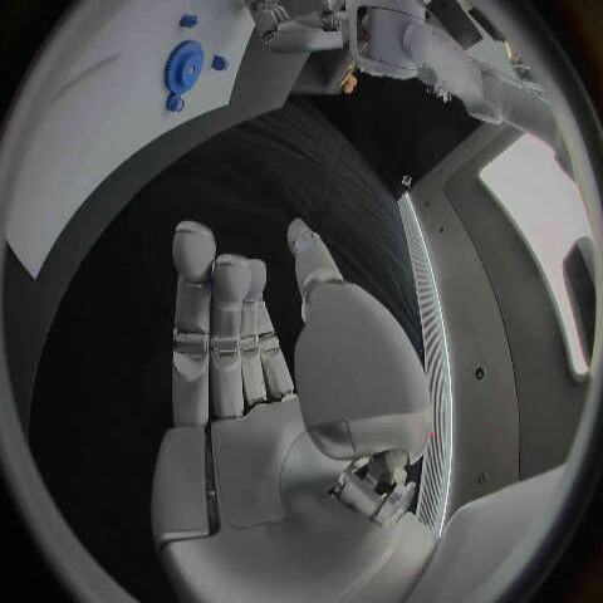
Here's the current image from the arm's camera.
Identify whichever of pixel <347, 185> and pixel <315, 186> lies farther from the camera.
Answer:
pixel <347, 185>
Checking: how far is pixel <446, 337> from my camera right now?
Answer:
around 1.18 m
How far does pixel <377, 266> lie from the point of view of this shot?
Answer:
around 1.33 m
